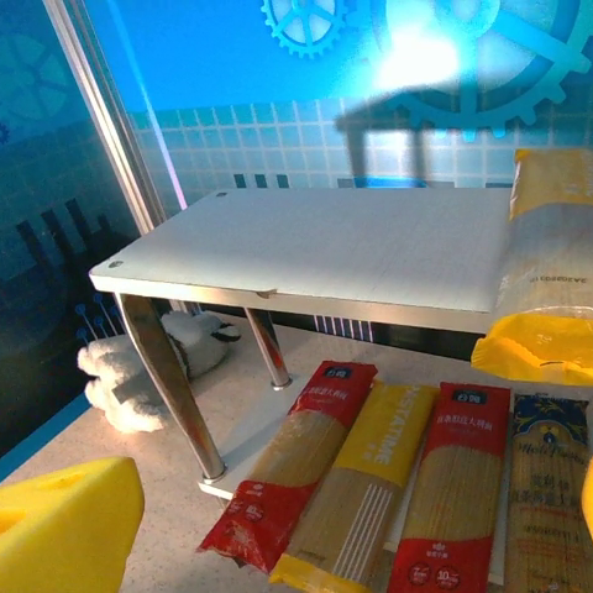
If the yellow pack at [576, 311] is struck on the side facing away from the red pack at [251, 534], which way does it get knocked from the camera's view, left or right?
A. right B. left
Answer: B
Suppose the yellow pack at [576, 311] stays put and the red pack at [251, 534] gets nudged away from it. Seen from the camera, does the red pack at [251, 534] slide left or right?
A. right B. left
Answer: B
Suppose a radar at the camera lens pinged once. Would the echo off the yellow pack at [576, 311] arrive before the echo off the red pack at [251, 534]?
A. no B. yes
Answer: B
Comparing closeness to the camera, which of these claims is a mistake: the yellow pack at [576, 311] is nearer or the red pack at [251, 534] is nearer?
A. the red pack is nearer B. the yellow pack is nearer
Answer: A
